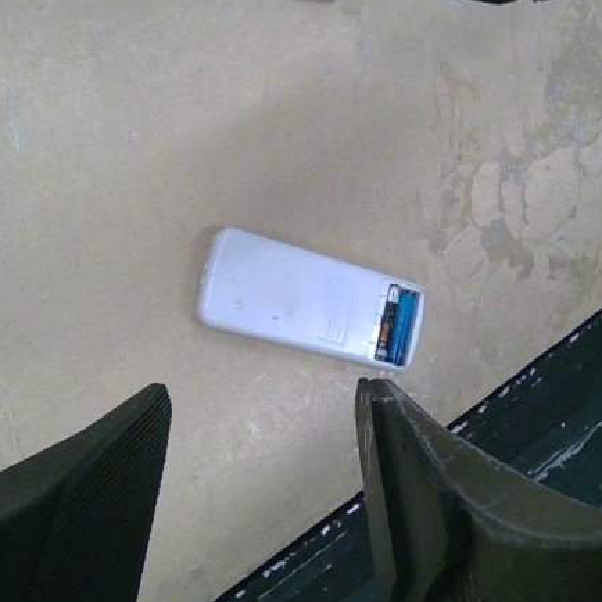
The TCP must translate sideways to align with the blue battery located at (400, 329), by 6.6 centimetres right.
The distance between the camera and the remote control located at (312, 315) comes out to 32.7 centimetres.
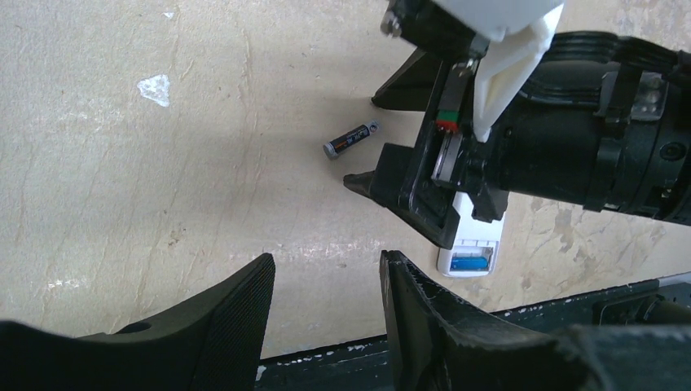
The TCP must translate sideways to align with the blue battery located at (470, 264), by 11.0 centimetres right.
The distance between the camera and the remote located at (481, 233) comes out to 29.0 centimetres.
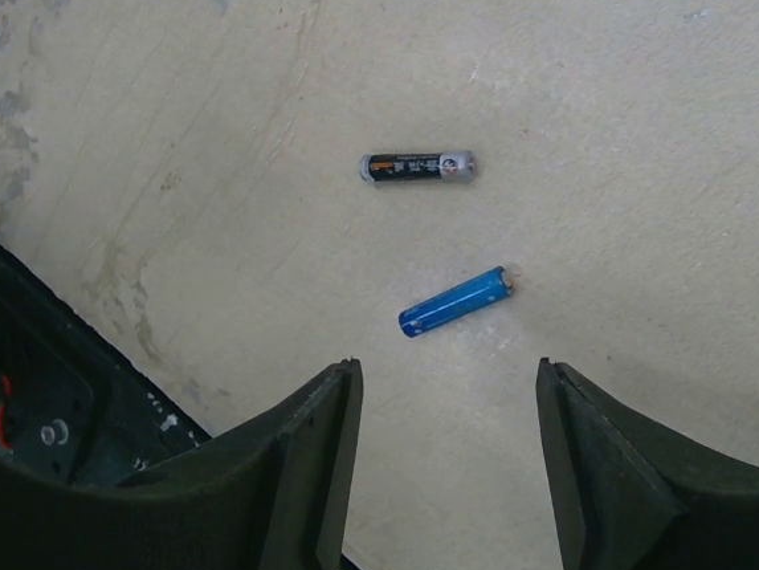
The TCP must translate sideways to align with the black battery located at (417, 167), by 1.1 centimetres left.
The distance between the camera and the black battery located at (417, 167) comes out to 19.9 centimetres.
